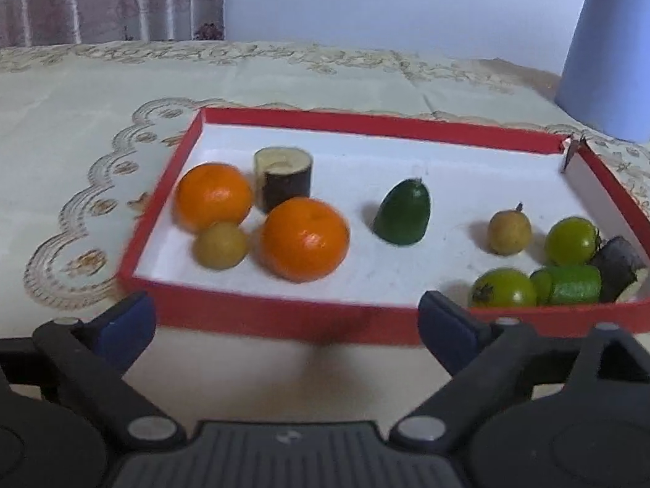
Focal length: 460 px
With focus locked on the pale blue kettle, does the green fruit at <401, 218> sit in front of the focus or behind the focus?
in front of the focus
If the green fruit at <401, 218> were slid straight toward the pale blue kettle, would it move right or left across the image?
right
For the pale blue kettle and the green fruit at <401, 218> to be equally far from the camera by moving only the pale blue kettle, should the pale blue kettle go toward the camera or away from the camera?
toward the camera
In a coordinate system for this image where y increases upward, would the green fruit at <401, 218> get a lower y value than the pale blue kettle?
yes
In a swap of the pale blue kettle and the green fruit at <401, 218>, is the green fruit at <401, 218>'s trip across the image toward the right or left?
right
